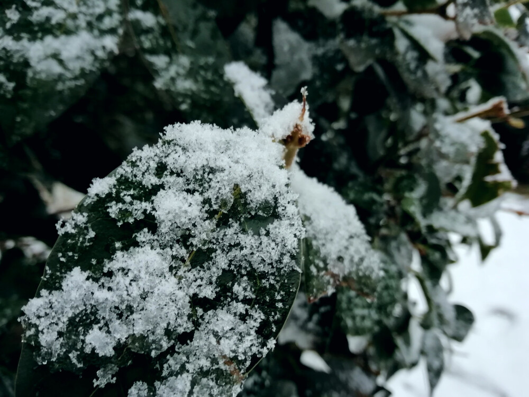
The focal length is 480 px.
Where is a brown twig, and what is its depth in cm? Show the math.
Location: (296, 136)
Edges: (288, 167), (306, 88)
Size in the image = √((306 − 288)² + (167 − 88)²) = 81 px
Actual size ≈ 2.0 cm
Depth = focal length × actual size / size in the image = 480 × 2.0 / 81 = 11.9 cm
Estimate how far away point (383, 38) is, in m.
0.177
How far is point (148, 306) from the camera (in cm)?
9.8
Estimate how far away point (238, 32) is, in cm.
17.1
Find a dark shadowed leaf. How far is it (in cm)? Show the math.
Location: (433, 357)
Edges: (431, 329), (431, 394)
Size in the image = 394 − 329 = 65 px
Actual size ≈ 3.0 cm
Depth = focal length × actual size / size in the image = 480 × 3.0 / 65 = 22.2 cm
